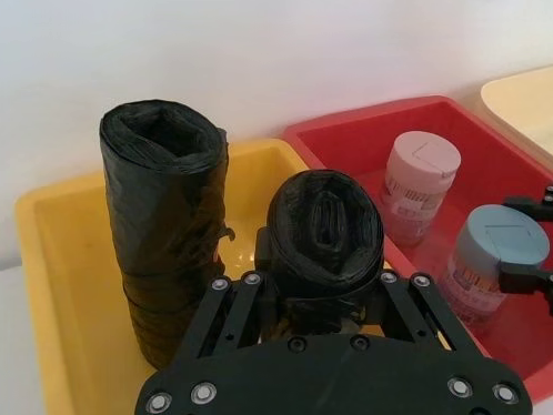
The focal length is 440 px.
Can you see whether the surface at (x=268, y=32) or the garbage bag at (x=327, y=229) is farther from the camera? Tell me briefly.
The surface at (x=268, y=32) is deeper.
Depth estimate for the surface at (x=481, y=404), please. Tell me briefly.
0.09 m or so.
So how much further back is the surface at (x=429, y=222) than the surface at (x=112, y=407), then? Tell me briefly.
Looks like 0.10 m.
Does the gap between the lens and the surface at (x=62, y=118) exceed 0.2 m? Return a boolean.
True
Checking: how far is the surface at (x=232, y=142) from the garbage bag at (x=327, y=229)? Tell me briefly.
I get 0.21 m.
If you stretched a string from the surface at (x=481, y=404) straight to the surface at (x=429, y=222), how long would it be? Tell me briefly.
I'd say 0.28 m.
